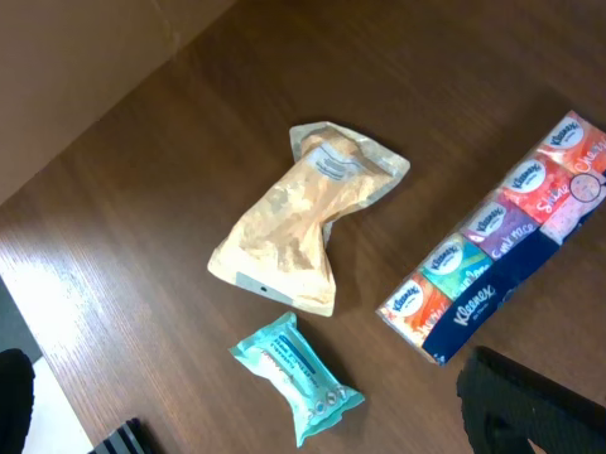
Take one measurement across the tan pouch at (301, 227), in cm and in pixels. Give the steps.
Physical size: about 21.4 cm
Edge pixels: (266, 295), (352, 131)
Size in pixels = sqrt((352 - 266)^2 + (295 - 131)^2) = 185 px
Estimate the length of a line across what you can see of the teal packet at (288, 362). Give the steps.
Physical size: about 11.4 cm
Edge pixels: (263, 327), (333, 425)
Size in pixels = sqrt((333 - 263)^2 + (425 - 327)^2) = 120 px
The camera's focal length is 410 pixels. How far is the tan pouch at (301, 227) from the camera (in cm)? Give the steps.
Depth = focal length * physical size / size in pixels = 410 * 21.4 / 185 = 47.4 cm
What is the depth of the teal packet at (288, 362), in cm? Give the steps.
Depth = focal length * physical size / size in pixels = 410 * 11.4 / 120 = 39.0 cm
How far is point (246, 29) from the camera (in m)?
0.56
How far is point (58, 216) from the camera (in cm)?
55.1
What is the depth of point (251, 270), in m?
0.45
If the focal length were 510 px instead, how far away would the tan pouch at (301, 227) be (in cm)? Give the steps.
Depth = focal length * physical size / size in pixels = 510 * 21.4 / 185 = 59.0 cm
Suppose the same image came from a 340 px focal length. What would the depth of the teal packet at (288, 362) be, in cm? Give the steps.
Depth = focal length * physical size / size in pixels = 340 * 11.4 / 120 = 32.3 cm
